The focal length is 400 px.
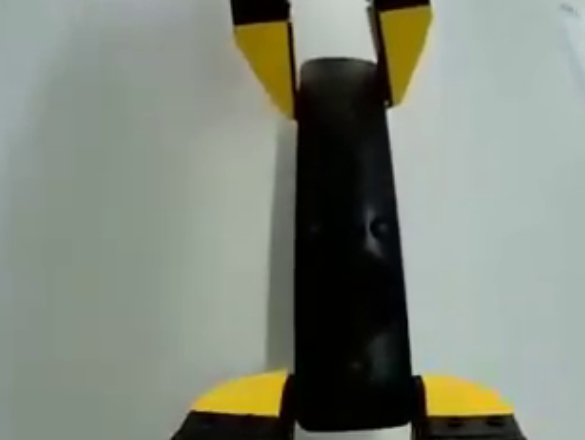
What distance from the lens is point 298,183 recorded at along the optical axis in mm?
135

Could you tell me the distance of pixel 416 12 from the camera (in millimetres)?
125

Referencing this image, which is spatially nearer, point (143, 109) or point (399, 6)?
point (399, 6)

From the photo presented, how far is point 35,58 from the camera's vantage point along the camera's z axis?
0.601 ft

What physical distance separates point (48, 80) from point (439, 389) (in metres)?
0.222

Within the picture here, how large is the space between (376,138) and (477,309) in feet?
0.278

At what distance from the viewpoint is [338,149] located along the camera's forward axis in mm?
133

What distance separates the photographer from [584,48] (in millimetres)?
235

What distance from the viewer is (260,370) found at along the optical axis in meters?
0.140

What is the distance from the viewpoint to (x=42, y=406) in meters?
0.124

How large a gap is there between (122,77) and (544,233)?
0.736 feet

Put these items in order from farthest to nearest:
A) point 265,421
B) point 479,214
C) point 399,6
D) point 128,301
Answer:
1. point 479,214
2. point 128,301
3. point 399,6
4. point 265,421

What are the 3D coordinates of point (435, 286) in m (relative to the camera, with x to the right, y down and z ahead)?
(0.058, 0.028, 0.156)

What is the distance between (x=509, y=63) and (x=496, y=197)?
0.340 feet

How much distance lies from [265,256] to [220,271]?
1.9 centimetres

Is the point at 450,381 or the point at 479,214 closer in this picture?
the point at 450,381

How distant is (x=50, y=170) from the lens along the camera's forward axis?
16.0 centimetres

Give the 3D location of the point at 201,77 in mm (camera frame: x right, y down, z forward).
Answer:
(-47, -69, 186)

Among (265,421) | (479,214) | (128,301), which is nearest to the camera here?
(265,421)

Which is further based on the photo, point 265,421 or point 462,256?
point 462,256

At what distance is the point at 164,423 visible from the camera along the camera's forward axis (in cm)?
12.9

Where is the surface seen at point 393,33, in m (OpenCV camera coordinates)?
(0.035, -0.067, 0.131)

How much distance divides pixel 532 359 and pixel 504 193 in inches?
3.21
